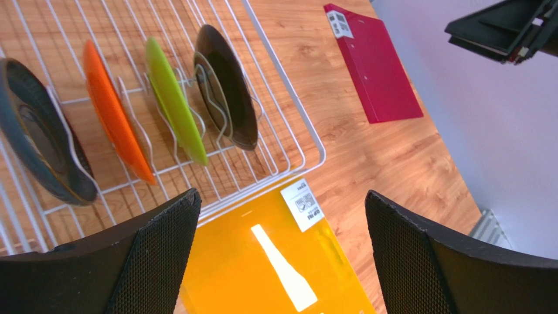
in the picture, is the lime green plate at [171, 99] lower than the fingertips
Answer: No
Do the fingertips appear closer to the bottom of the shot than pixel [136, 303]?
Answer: No
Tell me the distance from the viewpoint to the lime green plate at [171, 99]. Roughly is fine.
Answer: 26 centimeters
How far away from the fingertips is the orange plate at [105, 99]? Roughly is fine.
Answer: 17 centimeters
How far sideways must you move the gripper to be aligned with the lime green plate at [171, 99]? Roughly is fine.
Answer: Left 10 centimeters
